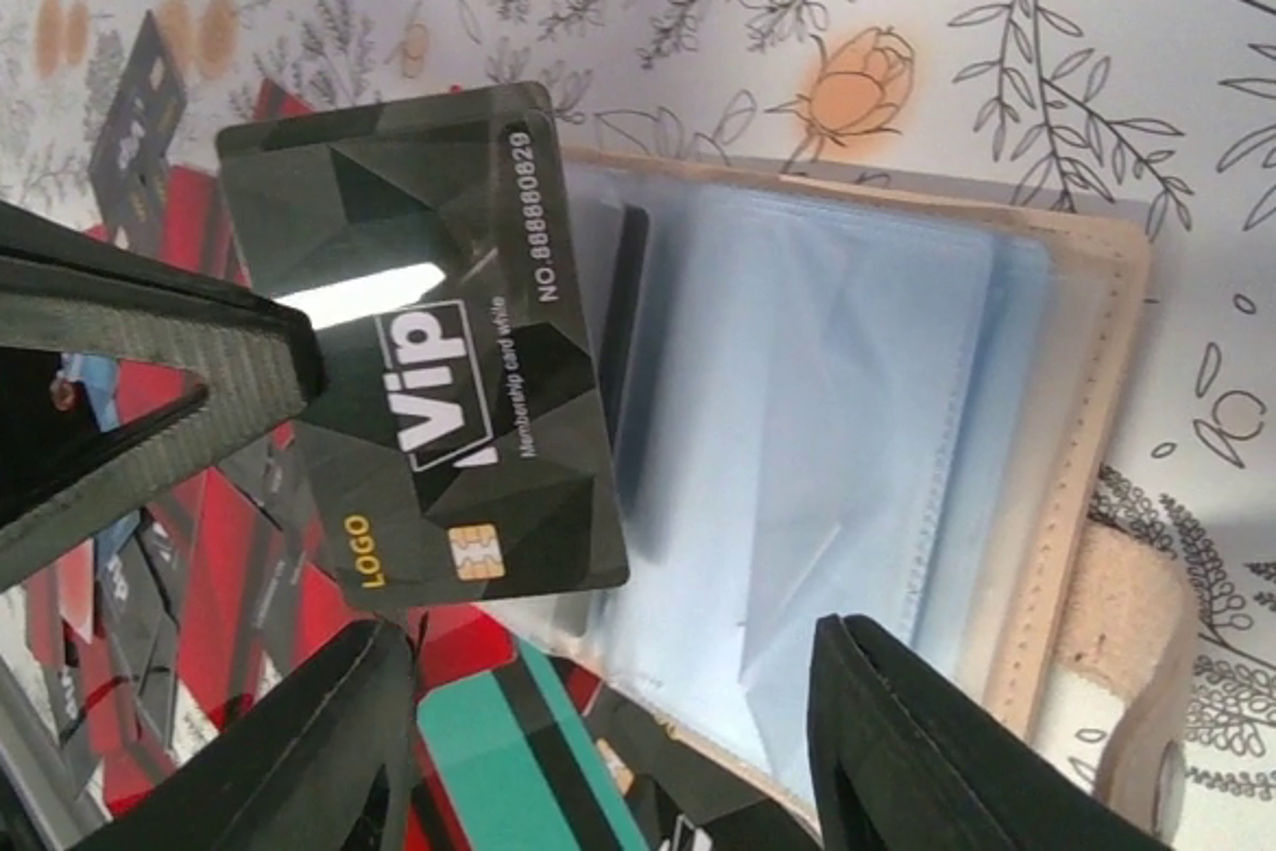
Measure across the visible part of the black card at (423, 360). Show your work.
Actual size ≈ 8.7 cm
Edges: (379, 104), (466, 601)
Size in pixels = √((466 − 379)² + (601 − 104)²) = 505 px
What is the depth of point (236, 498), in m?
0.30
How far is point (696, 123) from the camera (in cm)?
17.7
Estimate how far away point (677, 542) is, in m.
0.17
